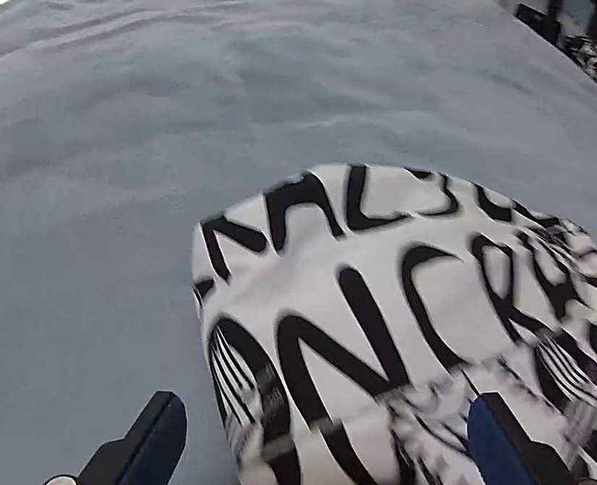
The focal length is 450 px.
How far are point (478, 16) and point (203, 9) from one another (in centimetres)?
44.6

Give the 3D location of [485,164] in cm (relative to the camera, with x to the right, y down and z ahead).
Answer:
(18.4, -8.0, 41.0)

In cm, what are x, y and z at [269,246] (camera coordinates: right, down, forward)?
(-1.9, 0.3, 29.3)

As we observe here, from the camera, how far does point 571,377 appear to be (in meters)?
0.231

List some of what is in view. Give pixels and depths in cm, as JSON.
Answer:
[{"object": "blue bed", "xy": [250, 84], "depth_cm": 47.9}, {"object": "black-and-white printed garment", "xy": [418, 371], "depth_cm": 23.4}]

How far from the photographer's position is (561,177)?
40.6 cm

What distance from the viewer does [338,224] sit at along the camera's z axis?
30.0cm

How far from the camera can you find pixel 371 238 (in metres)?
0.292

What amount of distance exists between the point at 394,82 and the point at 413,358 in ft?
1.186

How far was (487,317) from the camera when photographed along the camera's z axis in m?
0.258

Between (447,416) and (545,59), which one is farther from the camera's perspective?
(545,59)

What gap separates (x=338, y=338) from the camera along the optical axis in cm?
24.5

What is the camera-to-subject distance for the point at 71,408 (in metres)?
0.252

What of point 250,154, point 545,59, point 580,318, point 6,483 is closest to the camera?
point 6,483

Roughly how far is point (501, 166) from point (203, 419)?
0.358 meters

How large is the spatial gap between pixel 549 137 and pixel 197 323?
0.429m

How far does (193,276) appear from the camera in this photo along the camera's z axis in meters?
0.311

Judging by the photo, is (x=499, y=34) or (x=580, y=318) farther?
(x=499, y=34)
